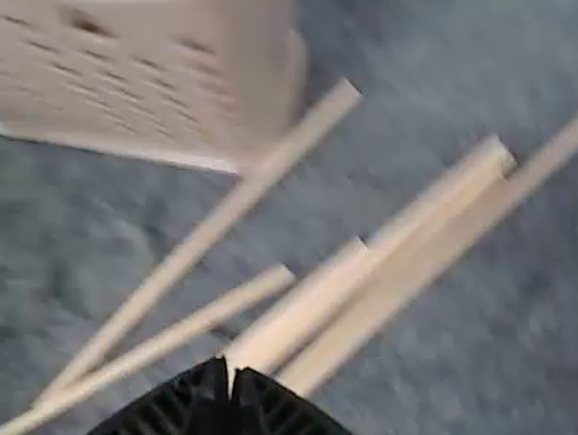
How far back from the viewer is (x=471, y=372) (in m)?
0.265

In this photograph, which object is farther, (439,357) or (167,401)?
(439,357)

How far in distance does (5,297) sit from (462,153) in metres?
0.206

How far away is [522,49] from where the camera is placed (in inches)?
11.11

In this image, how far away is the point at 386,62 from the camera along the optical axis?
11.27 inches

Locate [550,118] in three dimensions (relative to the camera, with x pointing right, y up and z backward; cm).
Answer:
(10.5, 3.9, -27.7)

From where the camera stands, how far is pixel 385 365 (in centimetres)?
26.8

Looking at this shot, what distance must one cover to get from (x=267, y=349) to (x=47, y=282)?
103 mm

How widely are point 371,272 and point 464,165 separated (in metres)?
0.057

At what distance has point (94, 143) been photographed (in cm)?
29.2

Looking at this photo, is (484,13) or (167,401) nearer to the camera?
(167,401)

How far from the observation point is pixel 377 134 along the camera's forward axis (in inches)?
11.11

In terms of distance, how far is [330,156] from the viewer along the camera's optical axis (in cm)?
28.2

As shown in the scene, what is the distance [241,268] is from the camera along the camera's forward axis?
27.8cm

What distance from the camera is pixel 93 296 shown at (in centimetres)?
28.5

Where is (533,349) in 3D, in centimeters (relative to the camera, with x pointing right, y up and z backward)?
(9.6, -5.2, -26.5)

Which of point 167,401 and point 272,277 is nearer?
point 167,401

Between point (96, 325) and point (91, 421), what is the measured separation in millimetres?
41

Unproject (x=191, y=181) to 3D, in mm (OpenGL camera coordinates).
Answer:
(-42, 15, -286)

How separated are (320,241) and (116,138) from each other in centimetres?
9.7

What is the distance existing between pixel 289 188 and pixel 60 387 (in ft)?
0.428
